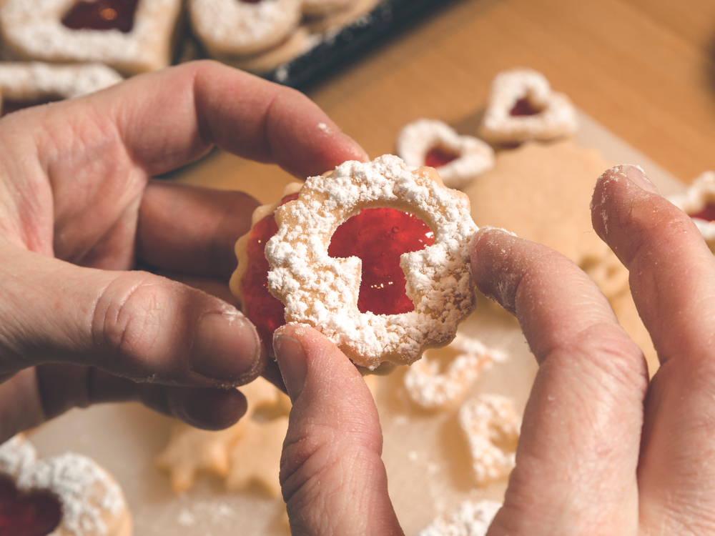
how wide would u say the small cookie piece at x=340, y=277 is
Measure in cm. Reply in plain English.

Best guess: 4.4 cm.

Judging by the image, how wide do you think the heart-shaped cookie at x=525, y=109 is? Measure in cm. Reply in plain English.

About 3.0 cm across.

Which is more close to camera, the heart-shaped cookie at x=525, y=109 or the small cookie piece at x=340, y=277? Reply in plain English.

The small cookie piece is in front.

